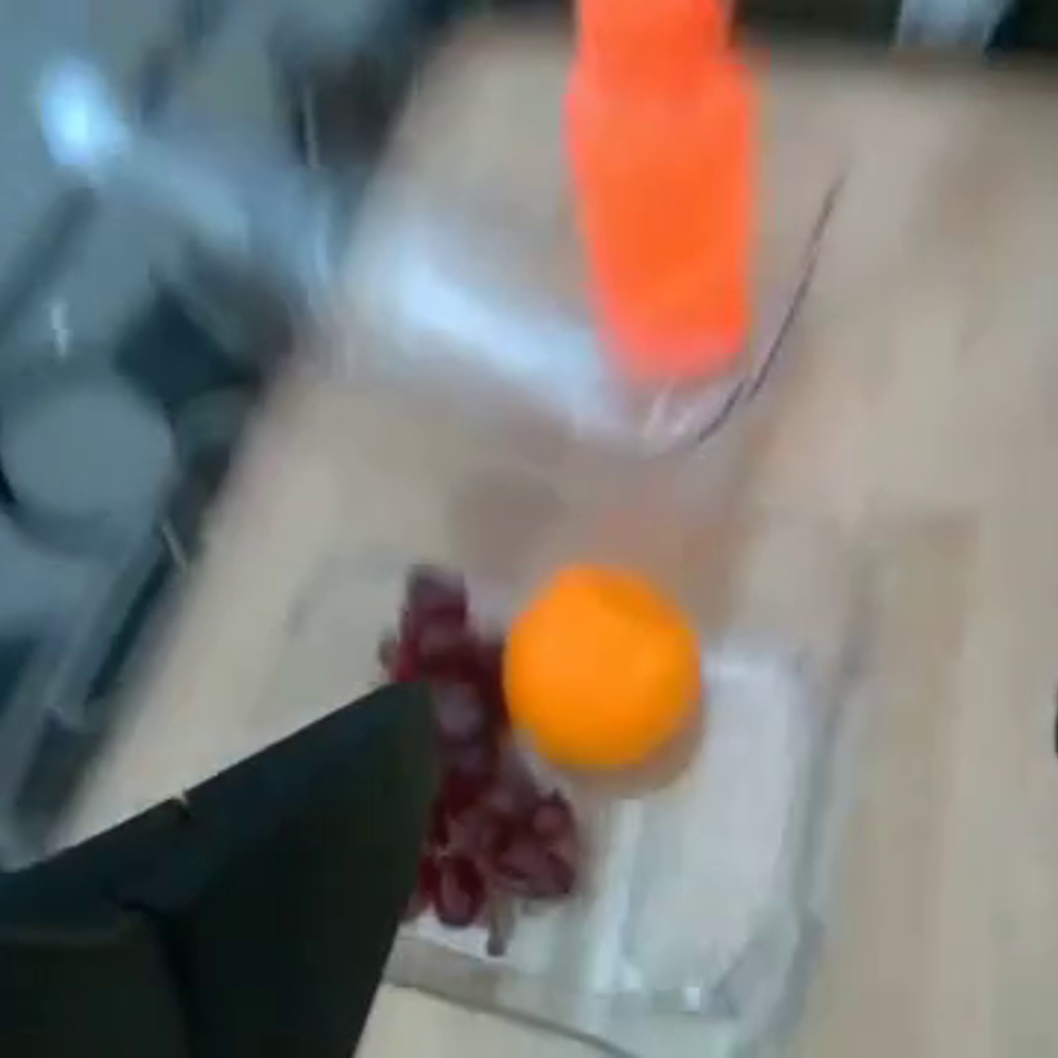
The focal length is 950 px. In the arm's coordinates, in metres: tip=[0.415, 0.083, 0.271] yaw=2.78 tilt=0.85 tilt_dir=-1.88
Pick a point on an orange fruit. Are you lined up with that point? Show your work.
Orange fruit: at (603, 642)
Where the gripper would land if lowered vertically: (737, 943)
Error right in the image ≈ -0.044 m
Error up in the image ≈ 0.093 m
Image right, in the arm's axes = (cos(yaw), sin(yaw)) = (cos(2.78), sin(2.78)) = (-0.935, 0.354)
Image up, in the arm's axes = (-sin(yaw), cos(yaw)) = (-0.354, -0.935)
Move = error right × image right + error up × image up = -0.044 × (-0.935, 0.354) + 0.093 × (-0.354, -0.935) = (0.008, -0.103) m
Target = tip + move = (0.415, 0.083) + (0.008, -0.103) = (0.423, -0.020) m
Distance to move = √(0.008² + (-0.103)²) = 0.103 m
Lined up (within 0.02 m)? 0.103 ≥ 0.02, so no
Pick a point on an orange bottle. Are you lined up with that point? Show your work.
Orange bottle: at (662, 98)
Where the gripper would land if lowered vertically: (737, 943)
Error right in the image ≈ -0.016 m
Error up in the image ≈ 0.258 m
Image right, in the arm's axes = (cos(yaw), sin(yaw)) = (cos(2.78), sin(2.78)) = (-0.935, 0.354)
Image up, in the arm's axes = (-sin(yaw), cos(yaw)) = (-0.354, -0.935)
Move = error right × image right + error up × image up = -0.016 × (-0.935, 0.354) + 0.258 × (-0.354, -0.935) = (-0.076, -0.247) m
Target = tip + move = (0.415, 0.083) + (-0.076, -0.247) = (0.339, -0.164) m
Distance to move = √((-0.076)² + (-0.247)²) = 0.258 m
Lined up (within 0.02 m)? 0.258 ≥ 0.02, so no
